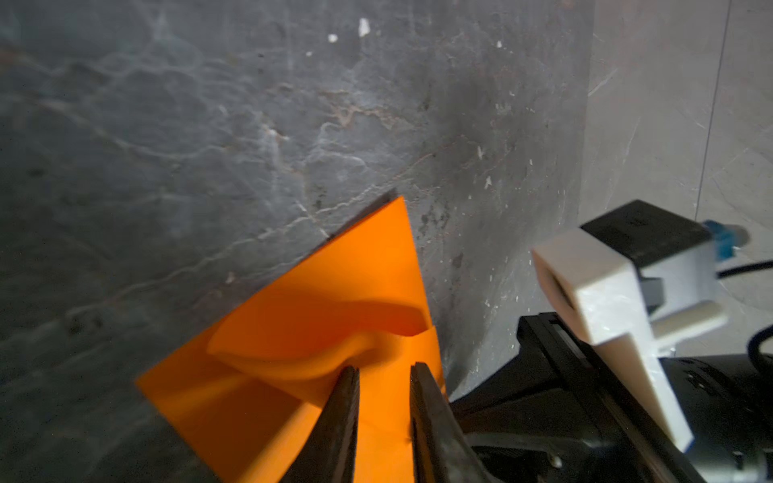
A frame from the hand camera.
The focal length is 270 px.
From the jaws, how far left or right is the orange sheet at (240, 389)?
a. left: 4.0 cm
b. right: 4.0 cm
Answer: a
So how far away from us is the orange sheet in this picture?
a. 4.1 cm
b. 1.2 cm
c. 2.2 cm
d. 7.5 cm
Answer: d
